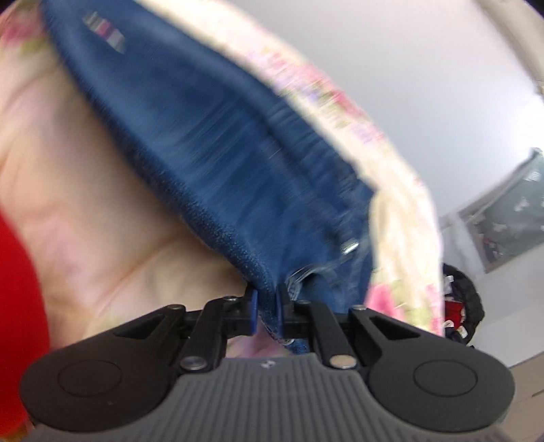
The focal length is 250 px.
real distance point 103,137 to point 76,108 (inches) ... 2.3
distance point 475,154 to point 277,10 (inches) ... 74.0
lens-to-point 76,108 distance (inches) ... 7.6
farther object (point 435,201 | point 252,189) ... point 435,201
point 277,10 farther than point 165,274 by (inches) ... 49.0
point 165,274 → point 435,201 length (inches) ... 85.1
